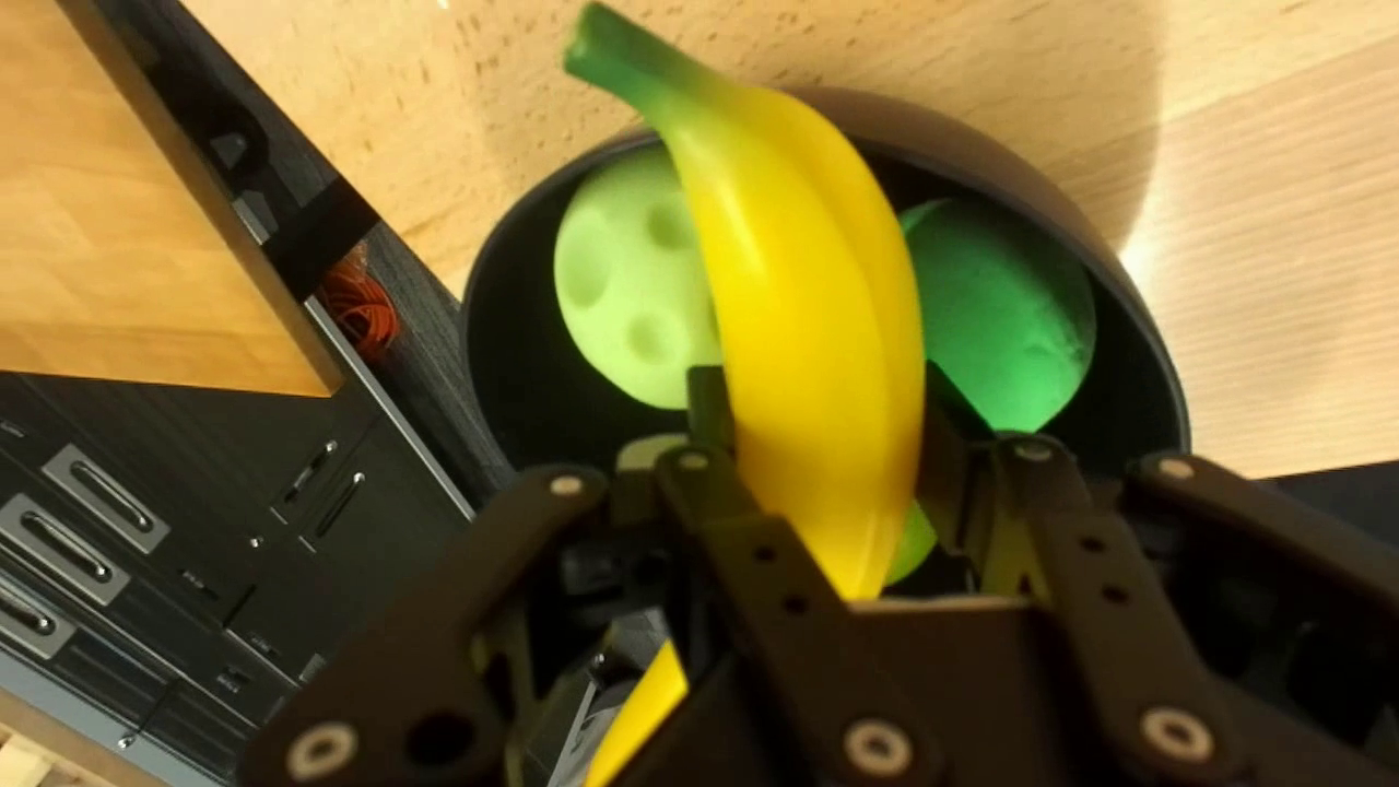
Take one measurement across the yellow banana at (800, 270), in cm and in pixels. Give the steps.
True span ≈ 3.4 cm
Opposite edges: (716, 306), (899, 228)
Span in pixels = √((899 − 716)² + (306 − 228)²) = 199 px
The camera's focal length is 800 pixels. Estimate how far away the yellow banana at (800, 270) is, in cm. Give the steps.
Depth = focal length × true span ÷ span in pixels = 800 × 3.4 ÷ 199 = 13.7 cm
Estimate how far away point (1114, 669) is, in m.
0.075
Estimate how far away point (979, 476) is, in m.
0.126
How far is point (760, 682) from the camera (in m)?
0.078
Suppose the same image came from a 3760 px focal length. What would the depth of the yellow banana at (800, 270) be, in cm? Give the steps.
Depth = focal length × true span ÷ span in pixels = 3760 × 3.4 ÷ 199 = 64.2 cm
